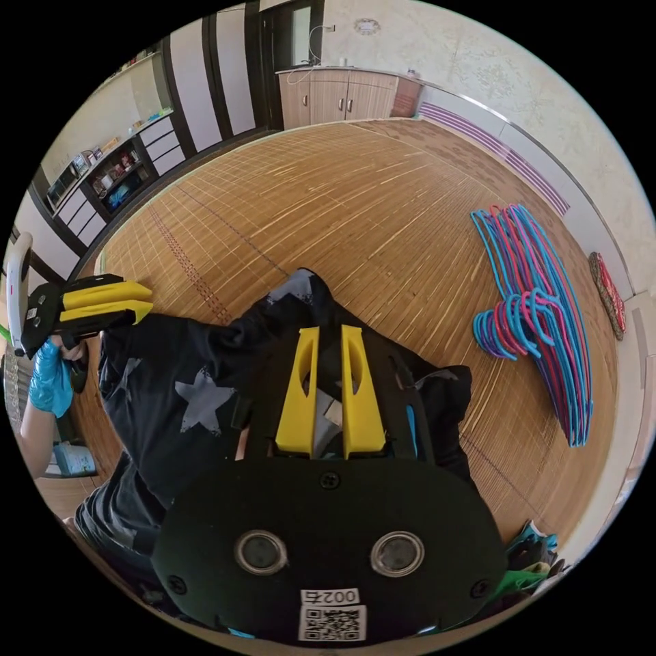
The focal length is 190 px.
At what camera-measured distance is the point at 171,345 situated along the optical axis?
258 mm

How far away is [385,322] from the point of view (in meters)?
0.307

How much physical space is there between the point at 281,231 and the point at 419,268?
29.9 centimetres

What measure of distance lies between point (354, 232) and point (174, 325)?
1.298 feet

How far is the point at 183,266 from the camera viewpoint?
32.9 centimetres

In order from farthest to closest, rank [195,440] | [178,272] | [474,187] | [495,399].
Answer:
[474,187]
[178,272]
[495,399]
[195,440]

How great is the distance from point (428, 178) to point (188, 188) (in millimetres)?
866

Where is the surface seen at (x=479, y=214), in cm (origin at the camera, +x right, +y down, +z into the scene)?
(47.6, -37.8, 42.8)

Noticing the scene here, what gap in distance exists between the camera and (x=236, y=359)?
0.260m

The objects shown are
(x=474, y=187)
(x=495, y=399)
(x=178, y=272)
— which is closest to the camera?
(x=495, y=399)

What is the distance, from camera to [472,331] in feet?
1.028

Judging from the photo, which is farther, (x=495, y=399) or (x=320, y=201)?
(x=320, y=201)

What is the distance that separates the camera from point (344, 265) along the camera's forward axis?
341mm

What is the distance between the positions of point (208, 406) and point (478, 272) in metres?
0.602

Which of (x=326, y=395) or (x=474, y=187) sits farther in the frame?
(x=474, y=187)

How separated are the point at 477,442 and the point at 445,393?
0.160 m

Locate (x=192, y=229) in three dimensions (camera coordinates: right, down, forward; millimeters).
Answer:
(-347, -260, 367)

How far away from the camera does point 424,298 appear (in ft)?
1.076

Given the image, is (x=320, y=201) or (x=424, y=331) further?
(x=320, y=201)

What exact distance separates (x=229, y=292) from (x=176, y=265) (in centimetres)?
17.7

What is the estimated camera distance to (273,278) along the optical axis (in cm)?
32.8

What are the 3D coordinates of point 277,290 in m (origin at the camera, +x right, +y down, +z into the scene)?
(-0.080, -0.067, 0.283)

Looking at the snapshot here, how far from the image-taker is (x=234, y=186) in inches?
17.04
